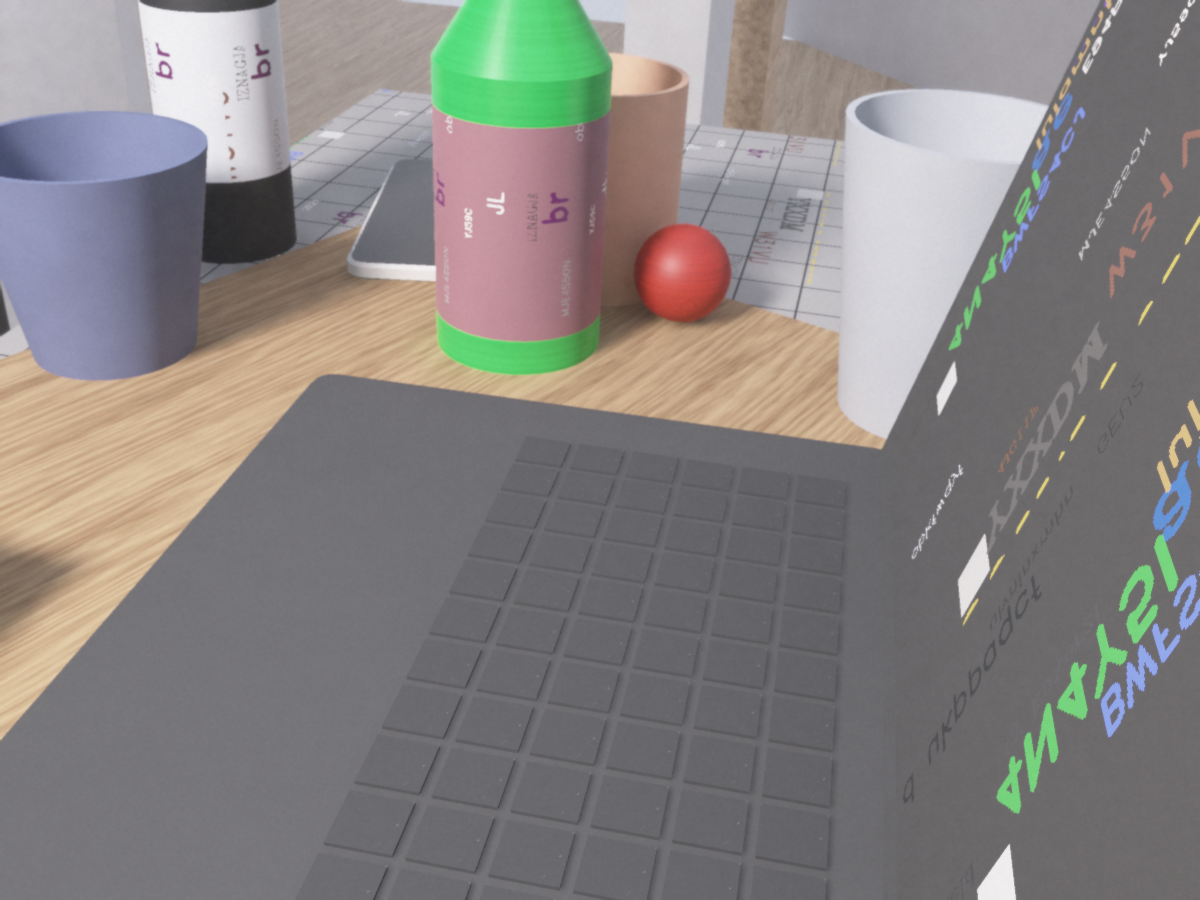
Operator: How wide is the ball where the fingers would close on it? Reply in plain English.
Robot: Around 4.2 cm, I'd say.
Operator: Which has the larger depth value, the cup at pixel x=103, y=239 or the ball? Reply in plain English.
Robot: The ball is more distant.
